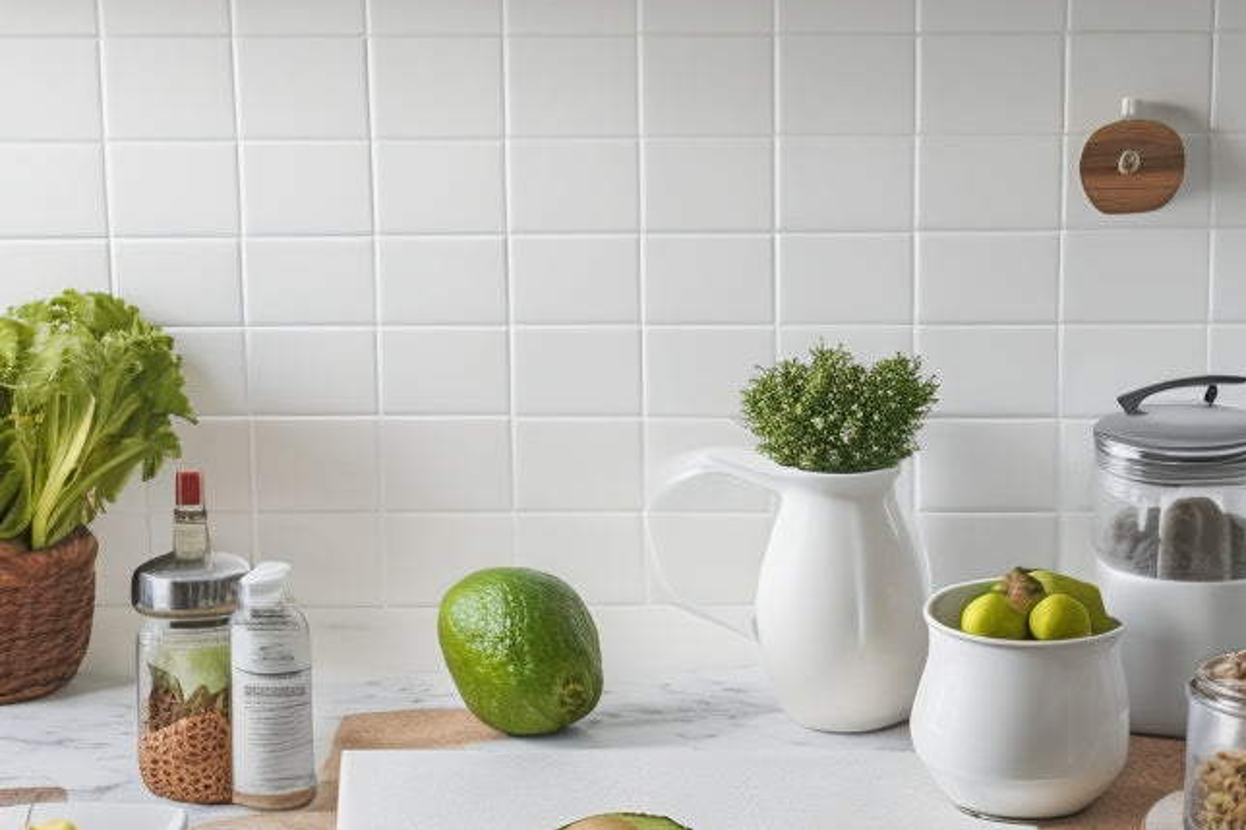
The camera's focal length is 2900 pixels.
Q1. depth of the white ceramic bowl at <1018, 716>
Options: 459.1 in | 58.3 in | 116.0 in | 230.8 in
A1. 58.3 in

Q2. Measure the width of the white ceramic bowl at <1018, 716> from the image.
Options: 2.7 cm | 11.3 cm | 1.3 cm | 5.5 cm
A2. 11.3 cm

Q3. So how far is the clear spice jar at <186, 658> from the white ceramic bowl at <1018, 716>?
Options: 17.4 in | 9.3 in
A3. 17.4 in

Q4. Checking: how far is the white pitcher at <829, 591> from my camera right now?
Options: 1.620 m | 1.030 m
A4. 1.620 m

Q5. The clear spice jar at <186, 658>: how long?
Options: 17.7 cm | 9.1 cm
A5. 17.7 cm

